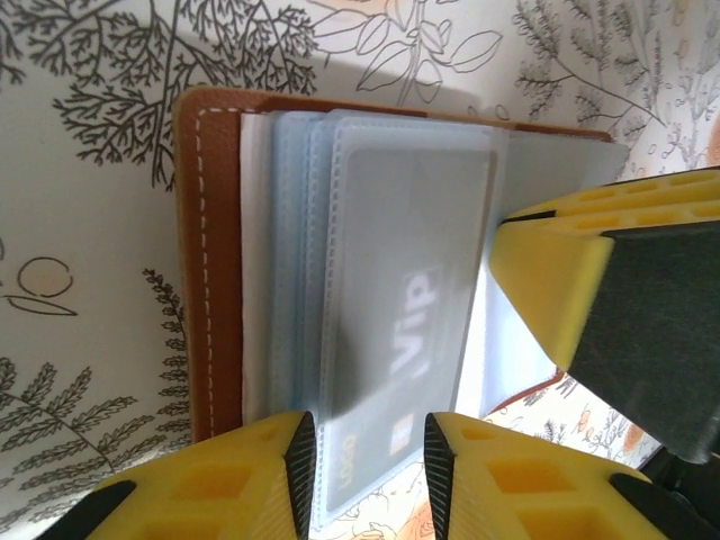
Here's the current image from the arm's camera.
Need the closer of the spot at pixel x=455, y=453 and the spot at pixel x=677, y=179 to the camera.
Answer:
the spot at pixel x=455, y=453
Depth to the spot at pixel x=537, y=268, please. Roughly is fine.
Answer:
about 4 in
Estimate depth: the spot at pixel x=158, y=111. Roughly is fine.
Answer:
about 3 in
